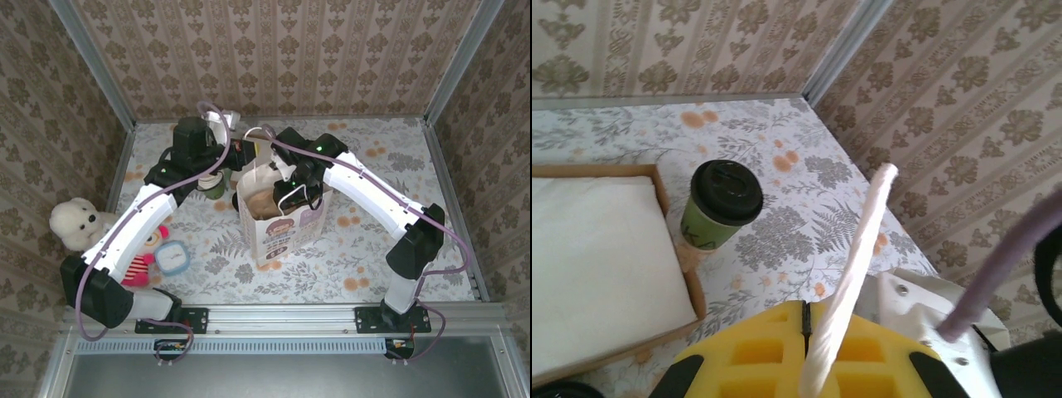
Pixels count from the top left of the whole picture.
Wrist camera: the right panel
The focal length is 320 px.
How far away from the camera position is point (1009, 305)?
685 millimetres

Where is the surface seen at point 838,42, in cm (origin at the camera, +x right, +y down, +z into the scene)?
(9.3, -37.7, 76.8)

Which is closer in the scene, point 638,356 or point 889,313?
point 889,313

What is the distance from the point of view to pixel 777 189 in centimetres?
58.6

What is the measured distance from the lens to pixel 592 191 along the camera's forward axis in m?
0.36

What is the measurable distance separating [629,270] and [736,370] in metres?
0.33

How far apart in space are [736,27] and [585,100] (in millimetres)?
273

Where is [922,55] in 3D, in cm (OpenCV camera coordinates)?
(26.0, -30.6, 68.0)

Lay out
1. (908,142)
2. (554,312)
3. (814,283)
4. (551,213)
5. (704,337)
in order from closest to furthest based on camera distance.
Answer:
1. (554,312)
2. (551,213)
3. (704,337)
4. (814,283)
5. (908,142)

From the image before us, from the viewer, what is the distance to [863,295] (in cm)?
14.9

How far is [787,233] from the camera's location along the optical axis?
0.54 m

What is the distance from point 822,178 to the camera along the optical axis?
0.68 m

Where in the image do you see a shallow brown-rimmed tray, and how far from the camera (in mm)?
(696, 290), 356 mm

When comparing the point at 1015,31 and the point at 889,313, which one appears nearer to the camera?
the point at 889,313

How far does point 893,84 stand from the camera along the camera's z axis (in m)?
0.73

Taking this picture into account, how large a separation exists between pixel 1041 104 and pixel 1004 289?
0.38 metres

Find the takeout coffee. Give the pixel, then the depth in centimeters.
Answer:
[721, 208], 35.0 centimeters

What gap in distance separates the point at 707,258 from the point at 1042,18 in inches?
26.27

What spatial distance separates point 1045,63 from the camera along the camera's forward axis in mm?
551
